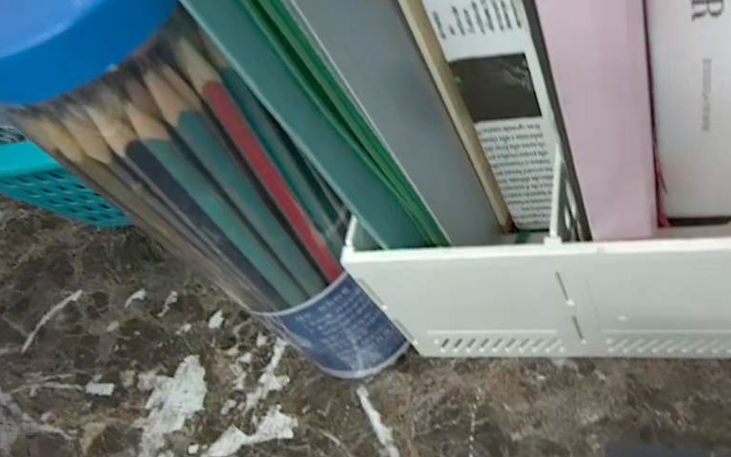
<question>Compared with point (279, 418), is point (45, 13) closer to the camera?</question>
<answer>yes</answer>
<question>distance from camera to point (532, 295)?</question>
<answer>~24 centimetres</answer>
<question>distance from camera to point (108, 163)?</question>
<answer>~20 centimetres</answer>
